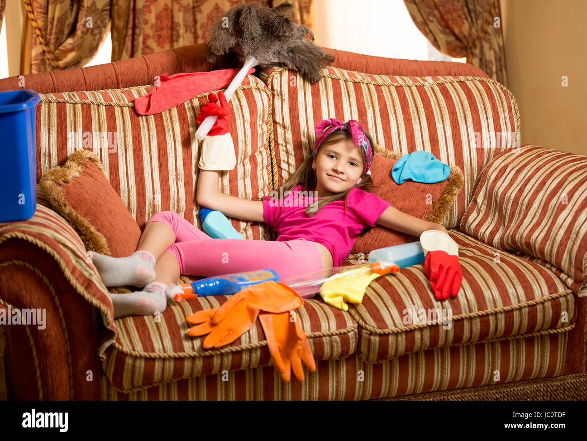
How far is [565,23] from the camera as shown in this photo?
7.98ft

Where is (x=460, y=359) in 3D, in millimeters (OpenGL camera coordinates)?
(469, -391, -1485)

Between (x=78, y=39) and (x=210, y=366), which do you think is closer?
(x=210, y=366)

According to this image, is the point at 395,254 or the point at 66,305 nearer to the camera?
the point at 66,305

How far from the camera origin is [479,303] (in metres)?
1.41

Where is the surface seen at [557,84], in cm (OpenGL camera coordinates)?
(125, 64, -250)

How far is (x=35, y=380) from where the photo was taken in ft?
3.97

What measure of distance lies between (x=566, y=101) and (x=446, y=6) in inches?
33.3

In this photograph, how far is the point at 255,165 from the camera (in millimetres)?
1907

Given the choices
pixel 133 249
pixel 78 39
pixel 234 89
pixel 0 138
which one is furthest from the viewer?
pixel 78 39

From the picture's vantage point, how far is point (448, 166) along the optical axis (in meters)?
1.88

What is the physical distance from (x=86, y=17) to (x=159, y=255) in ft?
5.63

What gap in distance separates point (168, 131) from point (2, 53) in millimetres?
1626

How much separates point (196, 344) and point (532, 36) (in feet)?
7.81

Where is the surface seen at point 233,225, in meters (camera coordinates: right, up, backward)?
(-0.21, -0.02, -1.82)

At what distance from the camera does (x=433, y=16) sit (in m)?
2.88

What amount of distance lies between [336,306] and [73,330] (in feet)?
2.10

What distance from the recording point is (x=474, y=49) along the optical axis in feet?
9.46

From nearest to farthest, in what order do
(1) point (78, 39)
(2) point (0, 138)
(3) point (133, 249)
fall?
(2) point (0, 138), (3) point (133, 249), (1) point (78, 39)

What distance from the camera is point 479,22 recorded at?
2857 mm

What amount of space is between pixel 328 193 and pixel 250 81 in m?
0.50

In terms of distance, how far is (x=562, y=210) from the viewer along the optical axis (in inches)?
62.3
